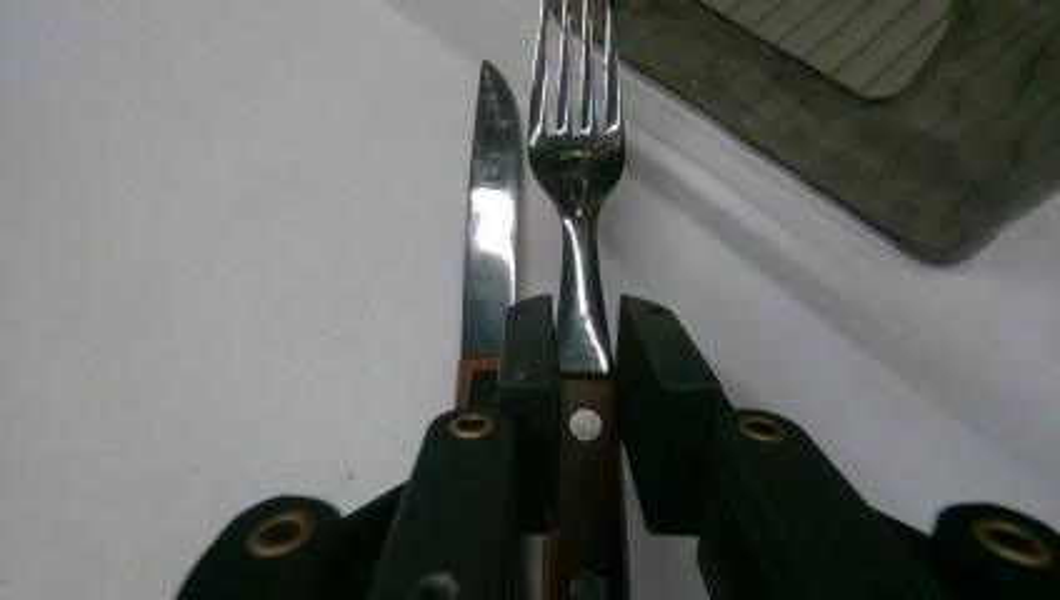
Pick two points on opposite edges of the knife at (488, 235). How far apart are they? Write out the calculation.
Actual size ≈ 1.4 cm
Opposite edges: (465, 234), (515, 237)
Size in pixels = √((515 - 465)² + (237 - 234)²) = 50 px
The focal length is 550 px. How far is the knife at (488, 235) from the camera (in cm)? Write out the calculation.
Depth = focal length × actual size / size in pixels = 550 × 1.4 / 50 = 15.4 cm
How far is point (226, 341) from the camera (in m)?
0.14
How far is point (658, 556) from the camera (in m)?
0.11
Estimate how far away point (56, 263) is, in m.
0.16
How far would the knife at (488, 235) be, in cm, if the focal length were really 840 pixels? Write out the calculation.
Depth = focal length × actual size / size in pixels = 840 × 1.4 / 50 = 23.5 cm
